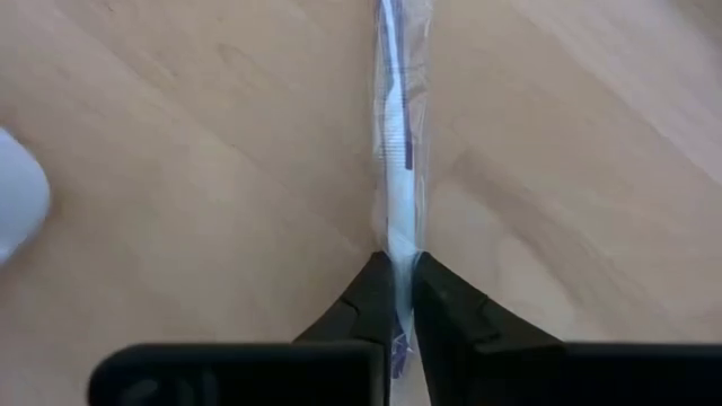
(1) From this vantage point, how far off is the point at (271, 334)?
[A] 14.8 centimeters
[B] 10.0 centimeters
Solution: B
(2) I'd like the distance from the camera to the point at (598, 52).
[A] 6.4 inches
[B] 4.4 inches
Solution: B
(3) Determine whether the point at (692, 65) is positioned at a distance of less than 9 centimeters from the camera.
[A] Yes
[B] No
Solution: B
